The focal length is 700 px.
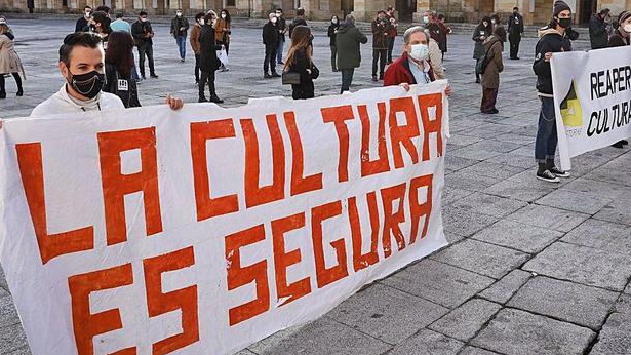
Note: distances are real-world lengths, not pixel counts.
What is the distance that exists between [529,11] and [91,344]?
31.4 m

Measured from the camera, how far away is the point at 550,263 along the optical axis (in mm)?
4798

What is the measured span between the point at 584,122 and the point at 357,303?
4108 mm

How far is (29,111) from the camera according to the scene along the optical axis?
11897mm

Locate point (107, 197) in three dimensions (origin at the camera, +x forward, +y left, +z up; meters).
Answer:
(2.97, 0.89, -0.09)

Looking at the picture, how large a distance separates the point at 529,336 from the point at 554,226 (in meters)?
2.10

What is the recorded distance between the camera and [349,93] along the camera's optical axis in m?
4.28

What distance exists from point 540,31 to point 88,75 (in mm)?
5006

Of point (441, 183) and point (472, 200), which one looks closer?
point (441, 183)

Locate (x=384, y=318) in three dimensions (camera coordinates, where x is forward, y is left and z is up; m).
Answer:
(3.96, -0.39, -0.80)

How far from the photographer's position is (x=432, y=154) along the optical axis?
4.90 m

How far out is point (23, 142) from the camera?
2.72 metres

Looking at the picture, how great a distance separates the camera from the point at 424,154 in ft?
15.8

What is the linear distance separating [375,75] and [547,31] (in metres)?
9.11

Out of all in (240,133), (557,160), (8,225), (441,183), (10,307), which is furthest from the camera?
(557,160)

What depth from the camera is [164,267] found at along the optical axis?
125 inches

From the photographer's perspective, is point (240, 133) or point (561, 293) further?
point (561, 293)

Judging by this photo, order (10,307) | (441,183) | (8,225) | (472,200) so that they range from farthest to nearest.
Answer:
(472,200)
(441,183)
(10,307)
(8,225)

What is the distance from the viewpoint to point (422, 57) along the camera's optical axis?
6059mm

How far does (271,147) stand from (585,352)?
1.93m

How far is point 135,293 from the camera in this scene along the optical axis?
3070mm

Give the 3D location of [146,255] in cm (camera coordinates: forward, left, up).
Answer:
(310, 75, -35)

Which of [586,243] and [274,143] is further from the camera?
[586,243]
